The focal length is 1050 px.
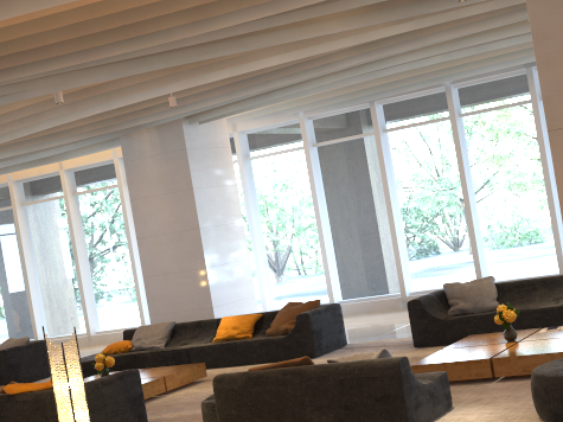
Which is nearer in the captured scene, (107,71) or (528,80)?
(107,71)

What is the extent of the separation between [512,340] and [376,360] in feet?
8.84

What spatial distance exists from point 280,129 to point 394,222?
110 inches

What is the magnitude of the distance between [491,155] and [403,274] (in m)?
2.47

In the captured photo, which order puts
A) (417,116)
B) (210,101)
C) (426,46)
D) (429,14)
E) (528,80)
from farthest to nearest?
(417,116) > (528,80) > (210,101) > (426,46) > (429,14)

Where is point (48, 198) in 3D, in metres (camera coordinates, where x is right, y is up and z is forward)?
(-4.65, 0.25, 21.47)

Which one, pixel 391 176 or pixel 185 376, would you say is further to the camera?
pixel 391 176

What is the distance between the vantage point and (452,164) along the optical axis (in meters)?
17.1

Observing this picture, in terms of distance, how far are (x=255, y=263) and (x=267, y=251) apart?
0.31 metres

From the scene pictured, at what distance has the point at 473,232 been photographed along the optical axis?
16744mm

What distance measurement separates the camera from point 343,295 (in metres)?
18.3

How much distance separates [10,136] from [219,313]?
415 cm

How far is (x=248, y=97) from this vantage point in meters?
15.4

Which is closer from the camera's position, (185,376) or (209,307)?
(185,376)

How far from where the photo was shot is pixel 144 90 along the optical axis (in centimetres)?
1296

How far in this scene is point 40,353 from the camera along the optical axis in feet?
52.8

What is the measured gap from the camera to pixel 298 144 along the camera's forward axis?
18.5m

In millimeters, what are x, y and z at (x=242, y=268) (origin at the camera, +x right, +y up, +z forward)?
(-631, -943, 17322)

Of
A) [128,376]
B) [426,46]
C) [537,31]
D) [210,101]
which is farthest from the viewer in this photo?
[210,101]

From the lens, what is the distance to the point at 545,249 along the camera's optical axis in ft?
53.8

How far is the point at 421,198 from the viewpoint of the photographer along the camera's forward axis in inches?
686

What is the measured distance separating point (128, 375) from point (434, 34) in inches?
206

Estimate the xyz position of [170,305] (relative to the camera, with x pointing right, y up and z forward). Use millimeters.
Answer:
(-1757, -1499, 16874)
